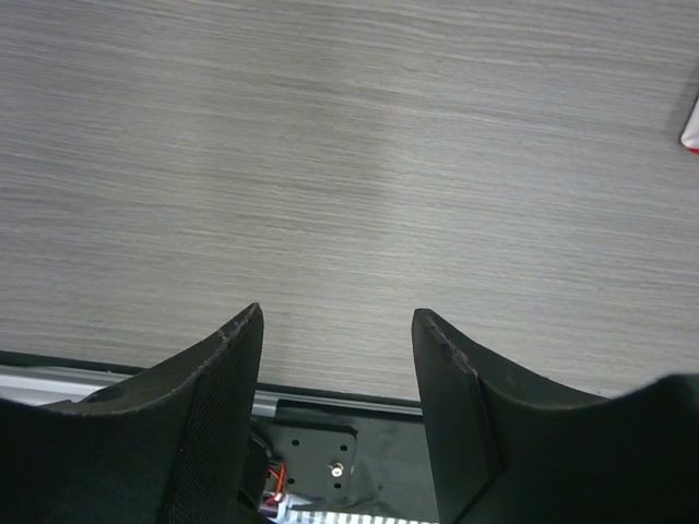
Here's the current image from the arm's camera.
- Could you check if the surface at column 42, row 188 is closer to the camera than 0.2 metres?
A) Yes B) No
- B) No
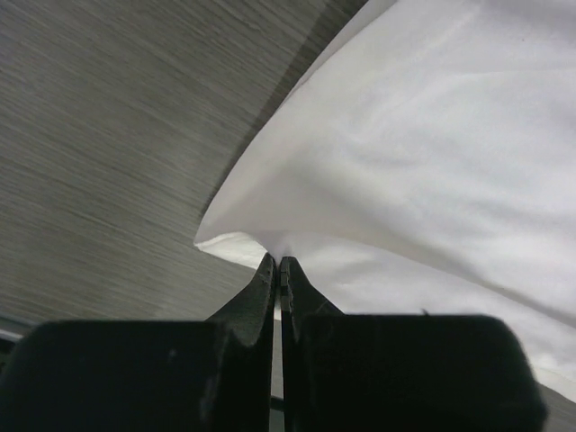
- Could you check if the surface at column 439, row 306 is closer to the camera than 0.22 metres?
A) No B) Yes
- A) No
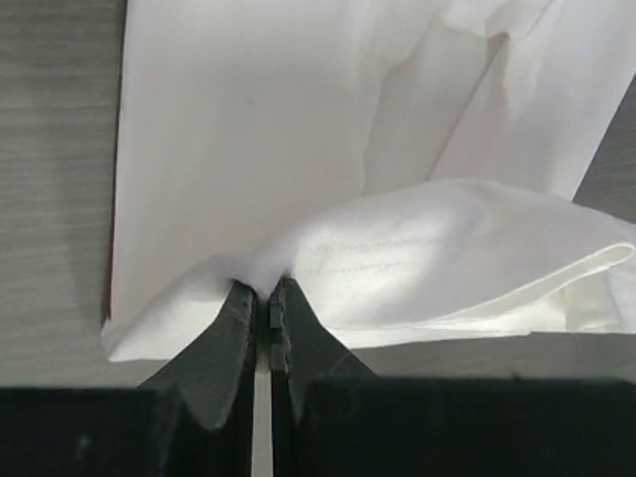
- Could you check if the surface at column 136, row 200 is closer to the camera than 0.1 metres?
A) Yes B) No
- B) No
